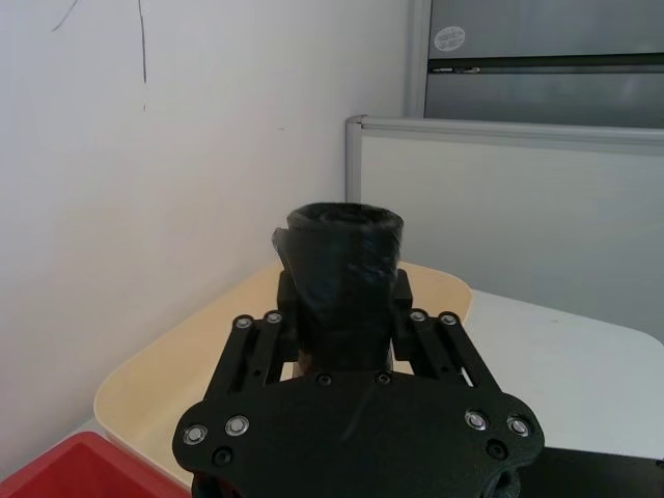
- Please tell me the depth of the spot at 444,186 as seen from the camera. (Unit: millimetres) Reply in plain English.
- By my estimate, the spot at 444,186 is 711 mm from the camera.
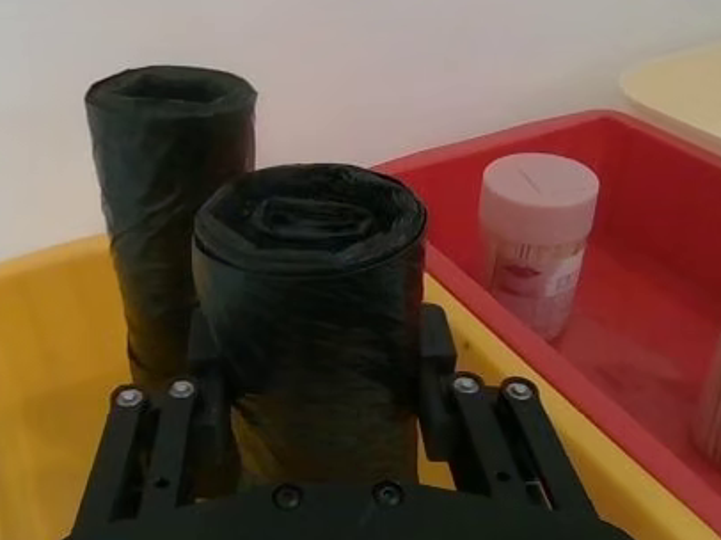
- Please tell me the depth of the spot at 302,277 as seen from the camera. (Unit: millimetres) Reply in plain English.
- By my estimate, the spot at 302,277 is 142 mm from the camera.
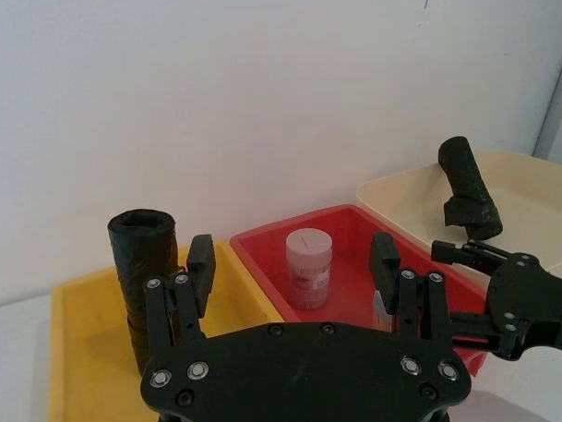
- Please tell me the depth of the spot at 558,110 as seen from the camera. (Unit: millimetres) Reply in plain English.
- By my estimate, the spot at 558,110 is 748 mm from the camera.
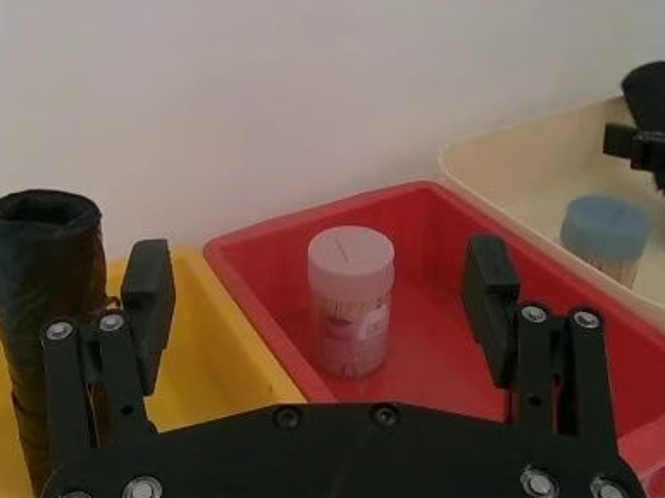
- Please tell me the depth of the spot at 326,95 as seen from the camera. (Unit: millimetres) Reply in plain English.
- By my estimate, the spot at 326,95 is 530 mm from the camera.
